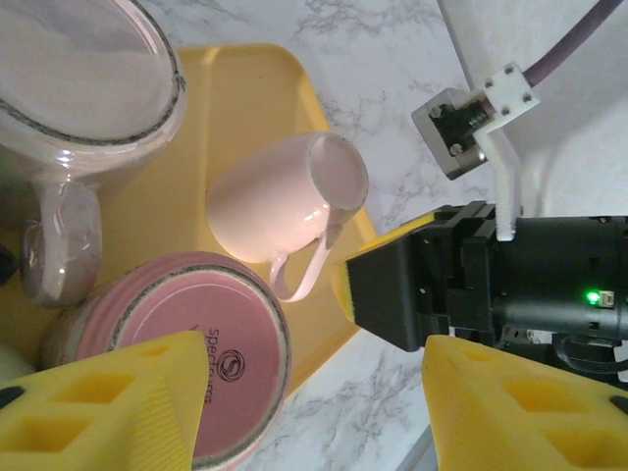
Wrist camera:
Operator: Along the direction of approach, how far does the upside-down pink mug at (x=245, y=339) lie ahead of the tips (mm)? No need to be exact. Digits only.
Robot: 47
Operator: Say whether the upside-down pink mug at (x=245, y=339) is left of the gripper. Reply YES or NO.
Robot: YES
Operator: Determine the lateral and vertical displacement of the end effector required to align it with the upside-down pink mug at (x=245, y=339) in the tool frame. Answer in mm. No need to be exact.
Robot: 29 to the left and 43 down
